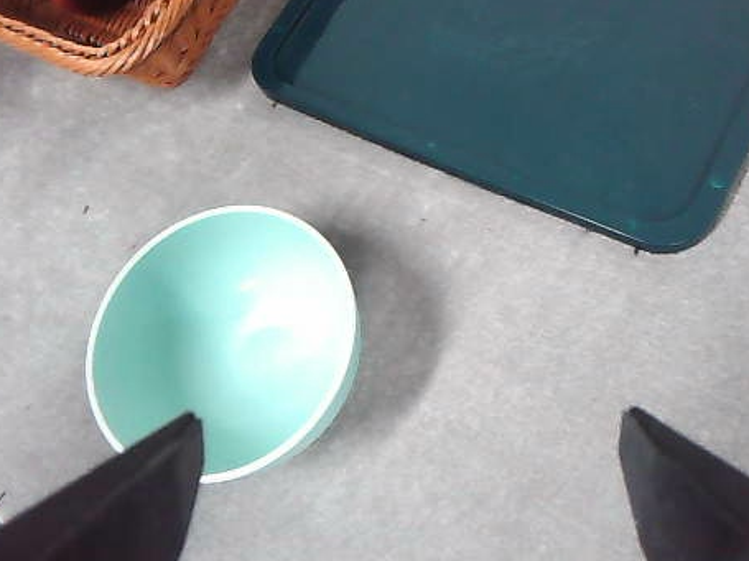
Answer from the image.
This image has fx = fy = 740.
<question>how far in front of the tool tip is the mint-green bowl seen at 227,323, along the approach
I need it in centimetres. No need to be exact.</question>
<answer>24 centimetres more.</answer>
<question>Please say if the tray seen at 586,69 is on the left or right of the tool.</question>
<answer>That's right.</answer>
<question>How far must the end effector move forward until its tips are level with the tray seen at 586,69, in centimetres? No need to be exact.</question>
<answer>29 centimetres along the approach axis.</answer>
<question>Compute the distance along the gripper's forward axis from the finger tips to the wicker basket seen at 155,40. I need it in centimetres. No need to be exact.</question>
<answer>About 30 centimetres along the axis.</answer>
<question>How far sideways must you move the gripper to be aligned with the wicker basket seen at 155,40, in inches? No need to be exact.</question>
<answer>5 inches to the left.</answer>
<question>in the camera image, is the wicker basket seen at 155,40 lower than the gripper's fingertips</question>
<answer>No.</answer>
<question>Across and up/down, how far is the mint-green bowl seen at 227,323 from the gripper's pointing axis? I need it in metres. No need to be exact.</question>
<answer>The sideways and vertical offset from the gripper's axis to the mint-green bowl seen at 227,323 is 0.09 metres to the left and 0.10 metres down.</answer>
